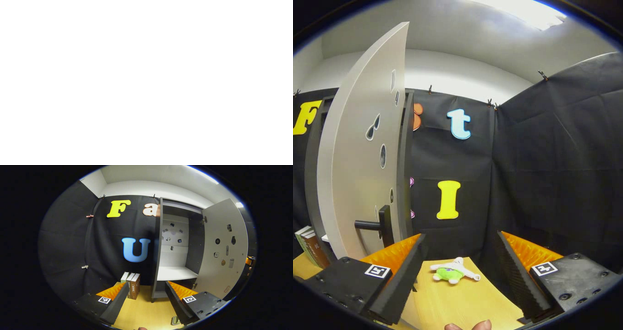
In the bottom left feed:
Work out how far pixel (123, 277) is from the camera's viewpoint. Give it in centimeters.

54.5

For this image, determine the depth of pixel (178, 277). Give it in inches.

18.0

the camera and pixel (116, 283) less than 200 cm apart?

yes

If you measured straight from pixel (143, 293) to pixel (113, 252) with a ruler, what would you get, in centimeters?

64.5

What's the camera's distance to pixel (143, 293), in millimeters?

653

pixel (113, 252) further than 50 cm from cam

yes

